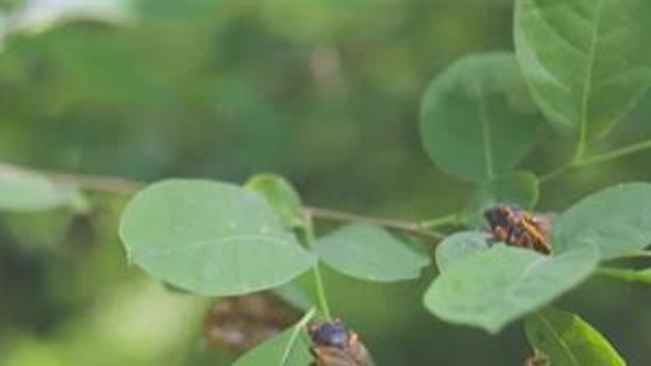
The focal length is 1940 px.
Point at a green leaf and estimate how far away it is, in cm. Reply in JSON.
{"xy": [210, 238], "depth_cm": 40.6}
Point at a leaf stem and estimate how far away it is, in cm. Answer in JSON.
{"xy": [636, 147], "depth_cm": 43.4}
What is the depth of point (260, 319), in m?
0.48
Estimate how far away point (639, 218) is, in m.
0.39
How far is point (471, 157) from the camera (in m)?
0.47
